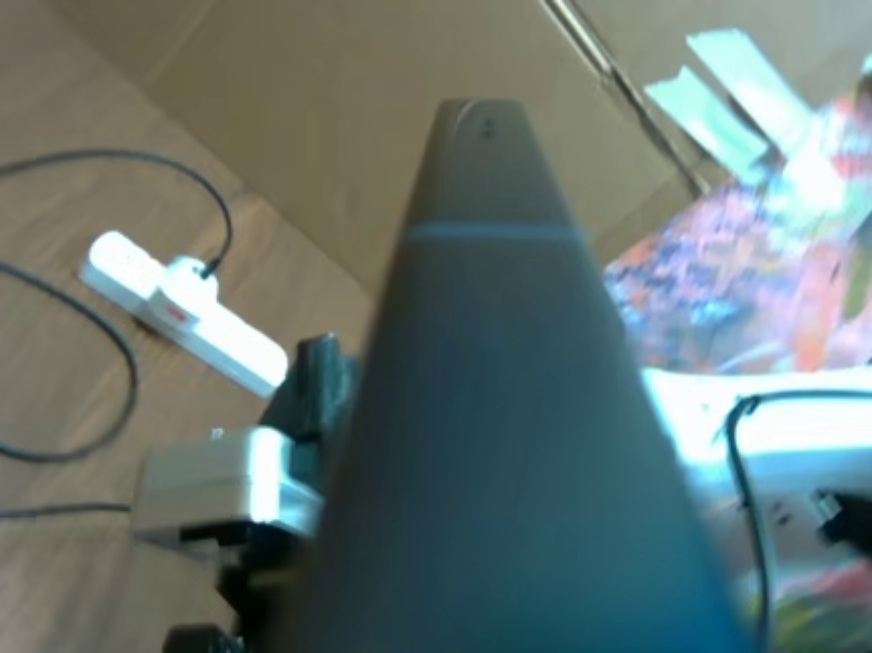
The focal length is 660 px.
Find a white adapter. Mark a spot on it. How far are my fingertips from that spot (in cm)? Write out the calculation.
Where the fingertips would meet: pixel (420, 598), depth ≈ 9.5 cm
White adapter: pixel (162, 294), depth ≈ 56.8 cm
Ahead = object depth - fingertip depth = 56.8 - 9.5 = 47.3 cm
Right of the fingertips ≈ -22.7 cm
Down from the fingertips ≈ -9.5 cm
Distance = √(ahead² + right² + down²) = √(47.3² + (-22.7)² + (-9.5)²) = 53.3 cm
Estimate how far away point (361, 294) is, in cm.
96.4
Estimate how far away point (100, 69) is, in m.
0.781
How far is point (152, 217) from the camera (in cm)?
68.8
